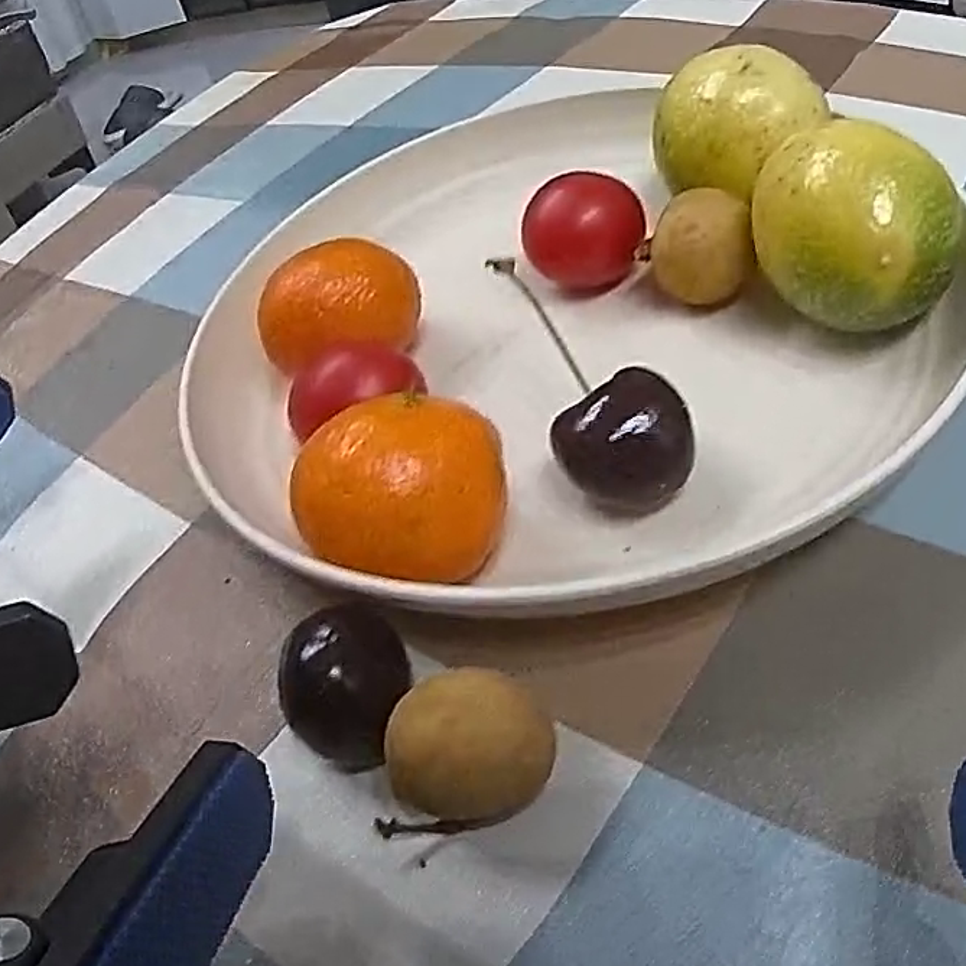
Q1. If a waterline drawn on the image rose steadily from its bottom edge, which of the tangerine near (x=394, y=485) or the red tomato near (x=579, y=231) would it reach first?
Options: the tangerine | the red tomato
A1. the tangerine

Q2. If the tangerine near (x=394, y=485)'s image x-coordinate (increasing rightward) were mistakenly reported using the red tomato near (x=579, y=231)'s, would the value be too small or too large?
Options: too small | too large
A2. too large

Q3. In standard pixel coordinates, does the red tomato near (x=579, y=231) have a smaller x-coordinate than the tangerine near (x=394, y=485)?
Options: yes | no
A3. no

